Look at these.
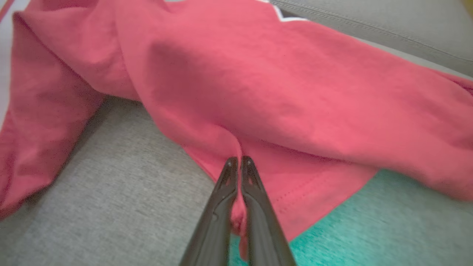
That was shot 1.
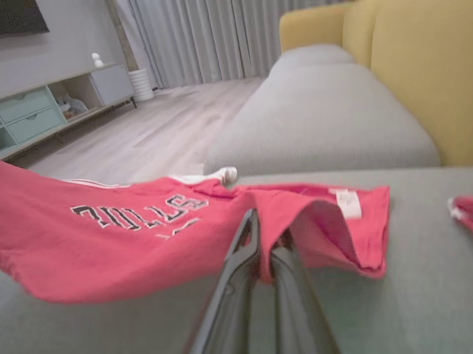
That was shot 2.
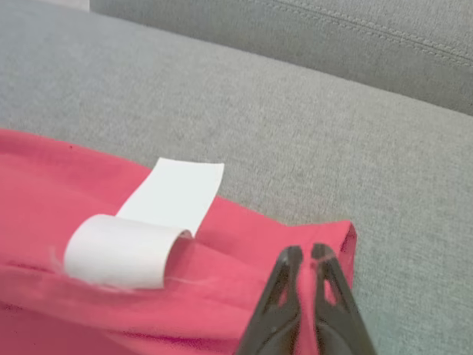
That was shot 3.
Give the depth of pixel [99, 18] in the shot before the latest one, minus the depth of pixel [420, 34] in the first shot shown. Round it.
265 cm
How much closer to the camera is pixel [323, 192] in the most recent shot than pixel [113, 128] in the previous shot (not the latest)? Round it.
222 cm
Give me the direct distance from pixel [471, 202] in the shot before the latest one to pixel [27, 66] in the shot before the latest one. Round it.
about 301 cm
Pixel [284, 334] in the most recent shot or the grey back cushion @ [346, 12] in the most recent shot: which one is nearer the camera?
pixel [284, 334] in the most recent shot
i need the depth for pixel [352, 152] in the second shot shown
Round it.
about 50 cm
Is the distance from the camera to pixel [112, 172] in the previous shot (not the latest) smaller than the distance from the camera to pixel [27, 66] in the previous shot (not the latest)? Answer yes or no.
yes
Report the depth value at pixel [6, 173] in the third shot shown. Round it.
about 16 cm
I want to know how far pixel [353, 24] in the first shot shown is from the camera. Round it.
about 32 cm
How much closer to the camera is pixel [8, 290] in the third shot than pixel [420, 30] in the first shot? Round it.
17 cm
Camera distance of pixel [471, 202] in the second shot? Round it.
about 21 cm
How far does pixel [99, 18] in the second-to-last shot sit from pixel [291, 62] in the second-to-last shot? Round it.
about 250 cm
